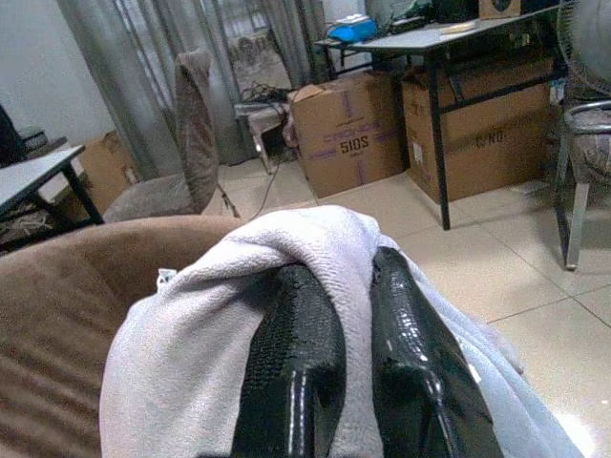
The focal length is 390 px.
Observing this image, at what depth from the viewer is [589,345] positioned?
96.6 centimetres

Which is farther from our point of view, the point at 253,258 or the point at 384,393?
the point at 253,258

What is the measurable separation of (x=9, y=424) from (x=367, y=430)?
539mm

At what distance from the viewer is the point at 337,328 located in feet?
0.221

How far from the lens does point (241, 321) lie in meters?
0.096

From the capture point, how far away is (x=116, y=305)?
22.59 inches

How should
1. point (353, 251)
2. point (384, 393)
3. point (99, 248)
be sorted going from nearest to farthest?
point (384, 393), point (353, 251), point (99, 248)

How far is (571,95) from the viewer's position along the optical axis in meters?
1.247

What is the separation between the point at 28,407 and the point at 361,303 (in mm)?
548

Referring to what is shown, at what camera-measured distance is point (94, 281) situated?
0.568 m

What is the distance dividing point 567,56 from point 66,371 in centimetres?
133.2

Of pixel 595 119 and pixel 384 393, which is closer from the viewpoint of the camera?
pixel 384 393

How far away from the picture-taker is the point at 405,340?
63mm

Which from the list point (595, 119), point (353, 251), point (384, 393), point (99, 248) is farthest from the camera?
point (595, 119)

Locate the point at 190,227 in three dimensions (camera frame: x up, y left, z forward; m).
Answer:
(0.003, 0.194, 0.629)

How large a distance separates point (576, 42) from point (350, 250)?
126.3cm

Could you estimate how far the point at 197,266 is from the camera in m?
0.101

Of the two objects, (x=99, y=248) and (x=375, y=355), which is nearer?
(x=375, y=355)

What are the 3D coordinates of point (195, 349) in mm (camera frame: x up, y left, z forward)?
(-29, 28, 94)

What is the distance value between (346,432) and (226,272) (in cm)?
4.5

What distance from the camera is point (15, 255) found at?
0.557 meters

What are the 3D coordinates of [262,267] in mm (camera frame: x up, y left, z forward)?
(-9, 11, 90)
